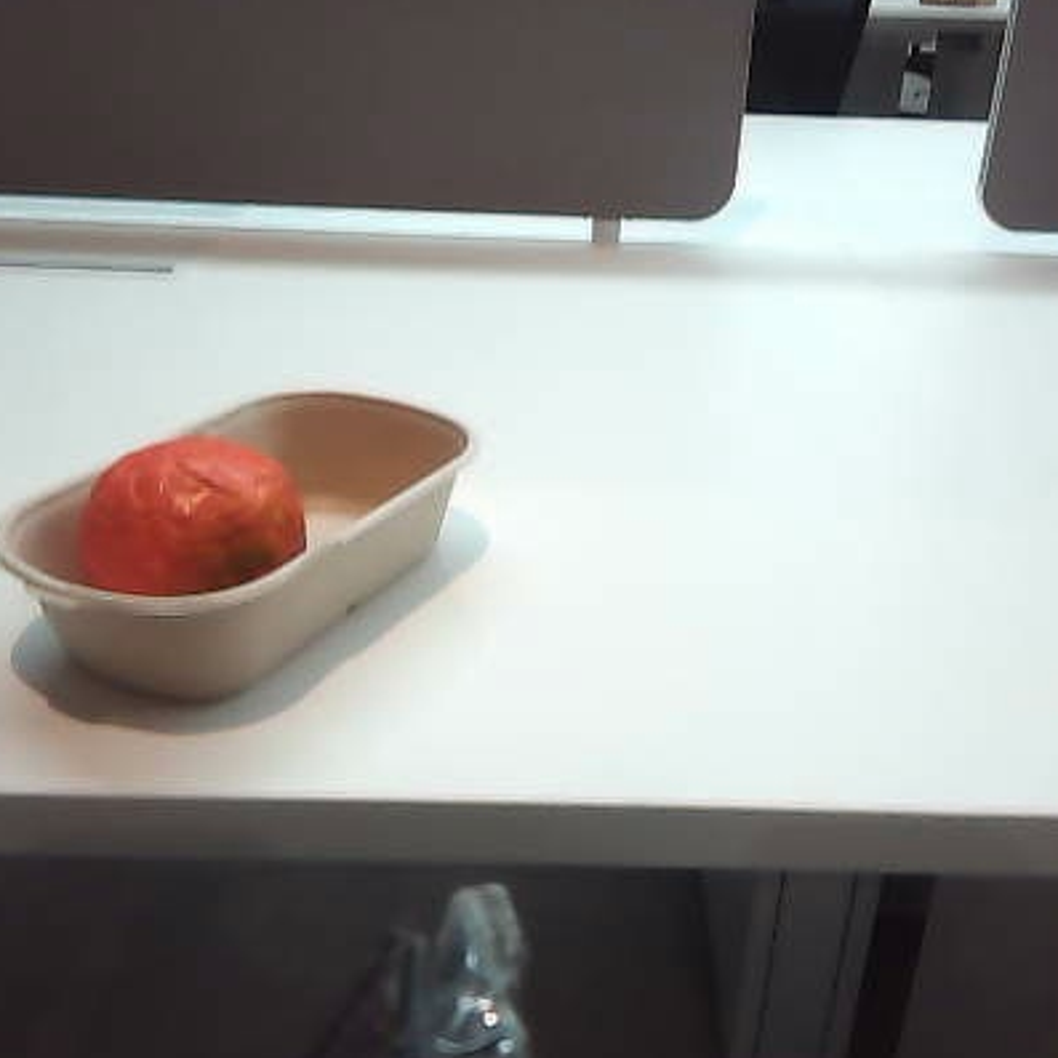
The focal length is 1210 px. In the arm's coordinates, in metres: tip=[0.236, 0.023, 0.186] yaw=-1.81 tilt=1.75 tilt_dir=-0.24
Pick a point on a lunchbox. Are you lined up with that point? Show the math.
Lunchbox: pixel (374, 462)
Going straight down, the gripper lands: below the picture
Gap right in the picture ≈ -0.074 m
Gap up in the picture ≈ 0.413 m
Picture right, in the arm's axes = (cos(yaw), sin(yaw)) = (cos(-1.81), sin(-1.81)) = (-0.237, -0.972)
Picture up, in the arm's axes = (-sin(yaw), cos(yaw)) = (0.972, -0.237)
Move = gap right × picture right + gap up × picture up = -0.074 × (-0.237, -0.972) + 0.413 × (0.972, -0.237) = (0.419, -0.026) m
Target = tip + move = (0.236, 0.023) + (0.419, -0.026) = (0.655, -0.003) m
Distance to move = √(0.419² + (-0.026)²) = 0.420 m
Lined up (within 0.02 m)? 0.420 ≥ 0.02, so no
